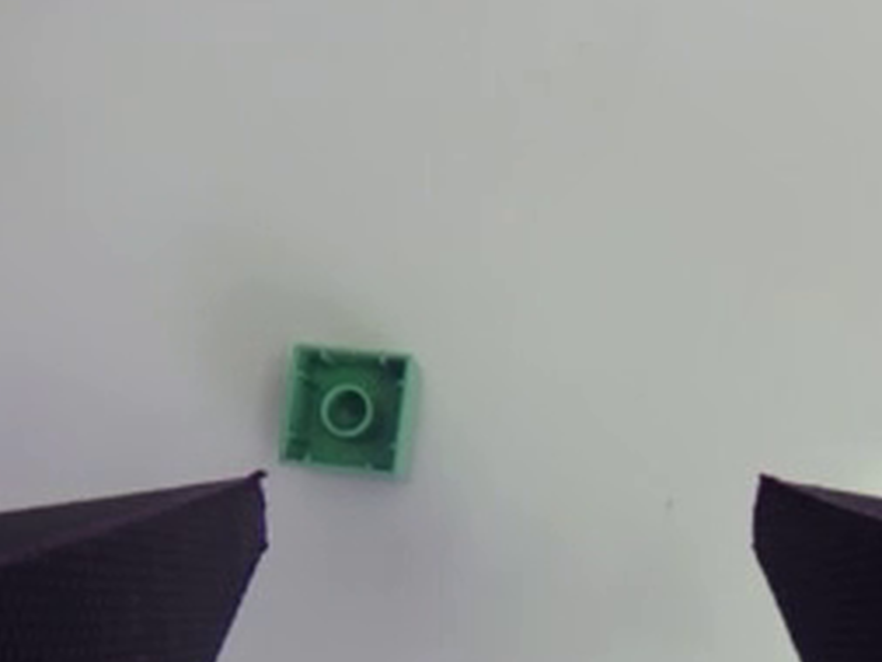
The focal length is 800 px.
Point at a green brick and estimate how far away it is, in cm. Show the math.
Pixel: (353, 388)
Edges: (344, 468), (357, 354)
Size in the image = √((357 − 344)² + (468 − 354)²) = 115 px
Real size ≈ 3.0 cm
Distance = focal length × real size / size in the image = 800 × 3.0 / 115 = 20.9 cm
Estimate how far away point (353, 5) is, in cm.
26.1
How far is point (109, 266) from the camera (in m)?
0.234
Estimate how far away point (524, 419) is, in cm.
21.7
